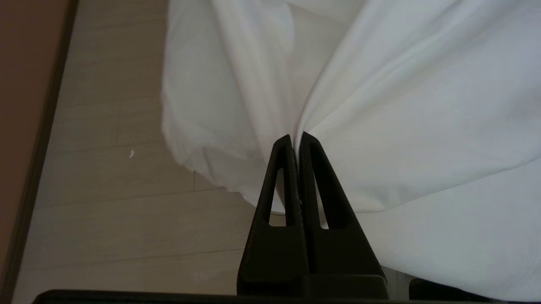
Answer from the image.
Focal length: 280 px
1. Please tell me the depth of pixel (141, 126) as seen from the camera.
100 cm.
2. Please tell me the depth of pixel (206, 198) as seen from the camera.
89 cm.
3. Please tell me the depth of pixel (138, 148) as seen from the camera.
97 cm.
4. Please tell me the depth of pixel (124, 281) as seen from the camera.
82 cm.
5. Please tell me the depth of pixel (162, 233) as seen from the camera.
86 cm.
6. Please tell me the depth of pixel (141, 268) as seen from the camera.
83 cm.
